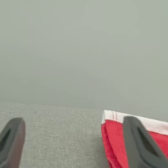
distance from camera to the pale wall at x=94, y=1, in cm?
Approximately 65.5 cm
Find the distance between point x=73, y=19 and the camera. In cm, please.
Approximately 66.8 cm
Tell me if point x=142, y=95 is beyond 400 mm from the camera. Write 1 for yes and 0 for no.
1
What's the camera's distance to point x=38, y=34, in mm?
Approximately 675 mm
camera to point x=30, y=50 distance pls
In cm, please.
Approximately 69.2 cm
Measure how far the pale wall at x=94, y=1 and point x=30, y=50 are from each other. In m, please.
Approximately 0.214 m
